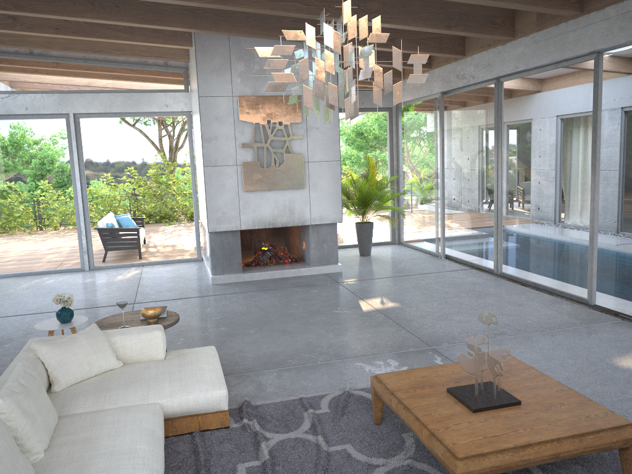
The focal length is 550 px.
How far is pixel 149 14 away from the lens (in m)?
6.77

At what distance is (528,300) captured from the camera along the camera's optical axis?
6422 mm

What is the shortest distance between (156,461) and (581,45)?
5.67m

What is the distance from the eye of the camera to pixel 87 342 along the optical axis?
386 cm

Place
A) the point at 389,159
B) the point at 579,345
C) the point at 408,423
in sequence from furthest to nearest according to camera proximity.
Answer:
the point at 389,159 → the point at 579,345 → the point at 408,423

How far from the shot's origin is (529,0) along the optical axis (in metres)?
5.52

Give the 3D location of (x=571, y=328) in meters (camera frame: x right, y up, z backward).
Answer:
(2.51, -0.90, -5.37)

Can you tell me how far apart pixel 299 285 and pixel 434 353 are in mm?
3143

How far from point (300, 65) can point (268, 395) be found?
2.60 meters

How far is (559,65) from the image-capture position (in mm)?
6315

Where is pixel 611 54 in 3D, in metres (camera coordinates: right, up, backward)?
(5.13, 3.17, -9.50)

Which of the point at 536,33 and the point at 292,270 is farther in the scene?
the point at 292,270

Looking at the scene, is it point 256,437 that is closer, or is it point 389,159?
point 256,437

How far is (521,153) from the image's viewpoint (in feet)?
23.4

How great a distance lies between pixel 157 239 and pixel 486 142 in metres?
5.81

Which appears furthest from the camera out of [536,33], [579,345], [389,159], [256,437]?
[389,159]

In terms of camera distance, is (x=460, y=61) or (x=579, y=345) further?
(x=460, y=61)

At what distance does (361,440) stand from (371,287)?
4094 mm

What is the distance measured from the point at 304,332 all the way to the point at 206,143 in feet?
11.4

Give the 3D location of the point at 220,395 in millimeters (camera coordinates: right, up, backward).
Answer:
(-627, -1037, -3573)

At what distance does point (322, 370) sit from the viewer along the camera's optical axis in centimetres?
457

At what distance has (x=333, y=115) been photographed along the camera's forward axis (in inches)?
322

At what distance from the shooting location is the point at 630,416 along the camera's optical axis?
3.57m
